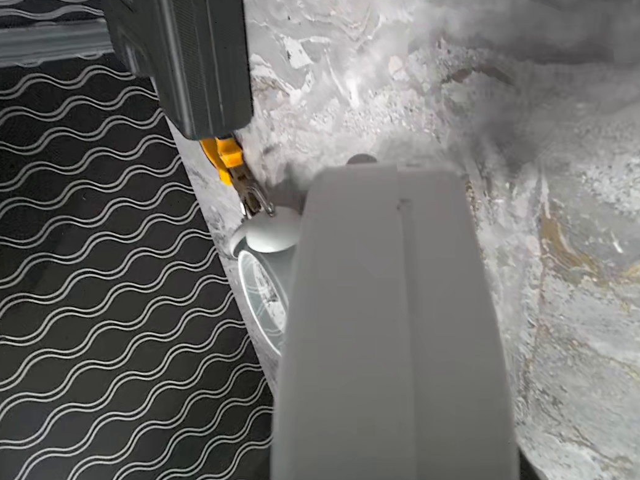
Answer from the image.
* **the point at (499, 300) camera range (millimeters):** 209
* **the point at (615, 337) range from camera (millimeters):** 157
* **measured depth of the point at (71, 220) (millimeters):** 728
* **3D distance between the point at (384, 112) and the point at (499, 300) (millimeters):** 119
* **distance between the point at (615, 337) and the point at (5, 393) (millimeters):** 778
